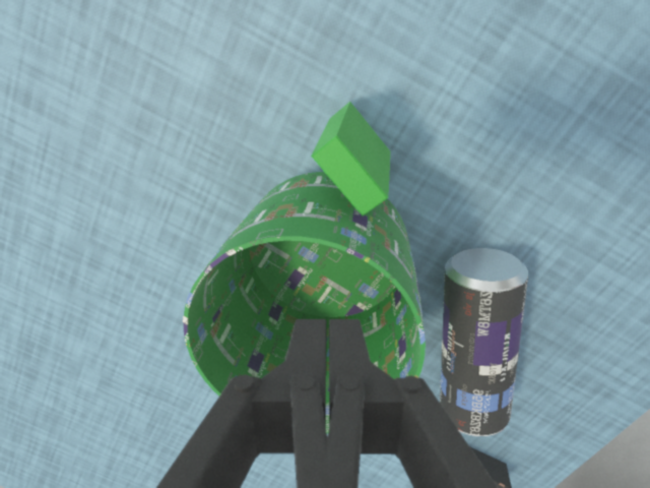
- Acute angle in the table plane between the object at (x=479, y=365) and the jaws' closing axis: 86 deg
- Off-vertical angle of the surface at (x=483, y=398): 88 deg
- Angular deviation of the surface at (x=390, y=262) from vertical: 1 deg
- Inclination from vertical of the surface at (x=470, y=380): 71 deg
